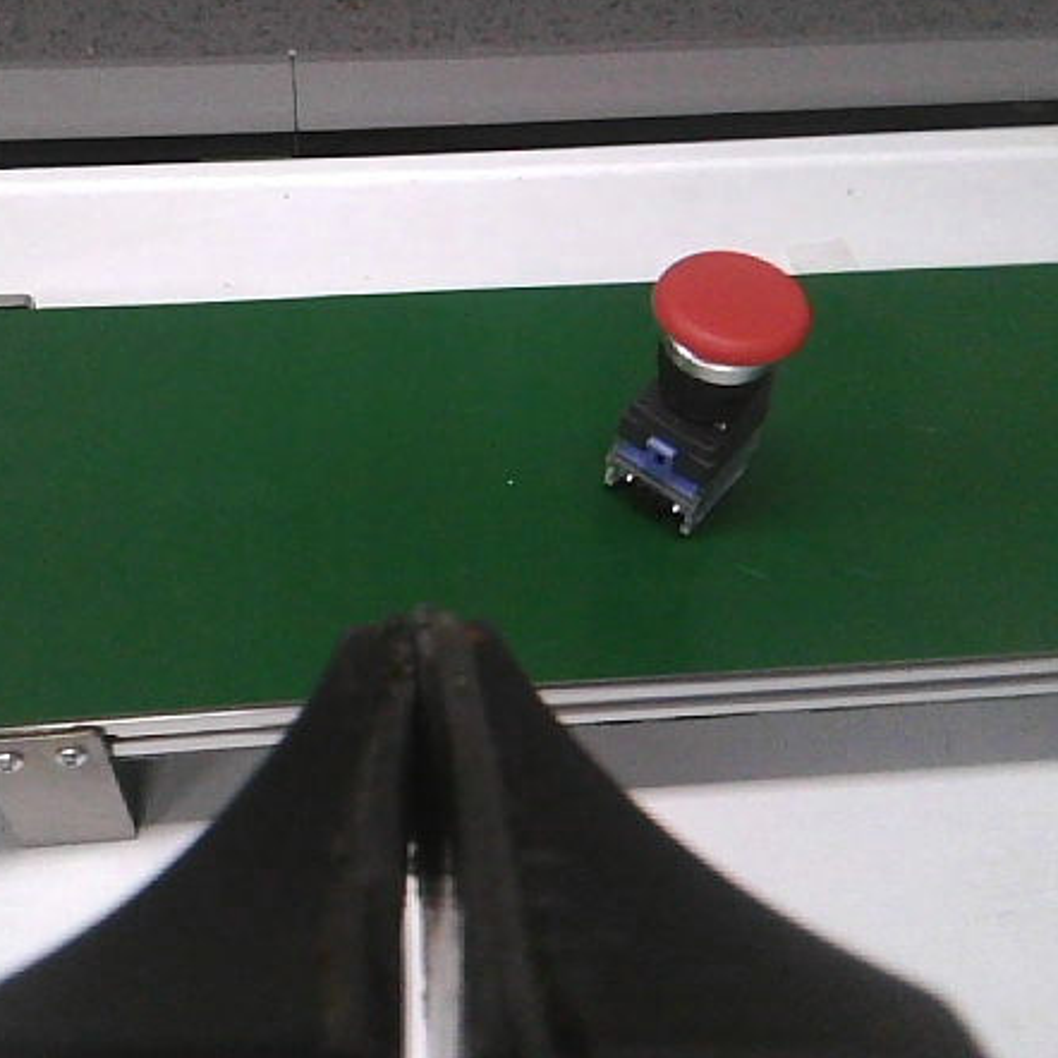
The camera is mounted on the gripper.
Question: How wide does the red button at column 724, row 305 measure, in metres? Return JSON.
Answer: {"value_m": 0.037}

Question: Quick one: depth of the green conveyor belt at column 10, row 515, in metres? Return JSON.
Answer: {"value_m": 0.332}

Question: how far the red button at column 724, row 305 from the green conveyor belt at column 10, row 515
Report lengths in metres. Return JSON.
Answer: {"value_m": 0.202}

